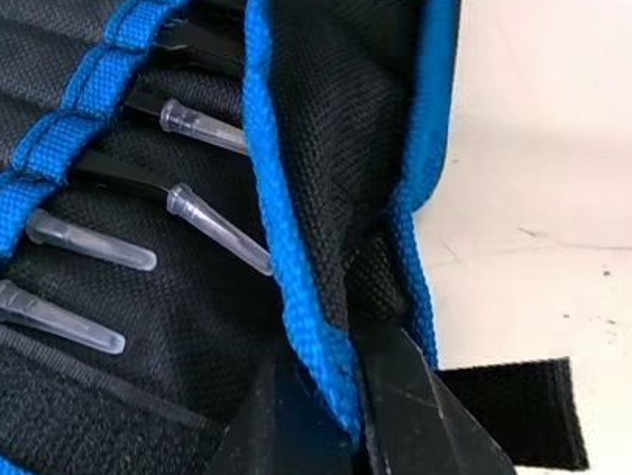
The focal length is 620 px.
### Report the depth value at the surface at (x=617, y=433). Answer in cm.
11.0

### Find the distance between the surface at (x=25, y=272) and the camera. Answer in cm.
10.2

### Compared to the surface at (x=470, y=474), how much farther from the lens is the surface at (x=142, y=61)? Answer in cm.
6.4

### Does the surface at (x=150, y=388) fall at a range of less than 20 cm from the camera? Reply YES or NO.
YES

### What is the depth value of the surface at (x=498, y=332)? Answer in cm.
11.7

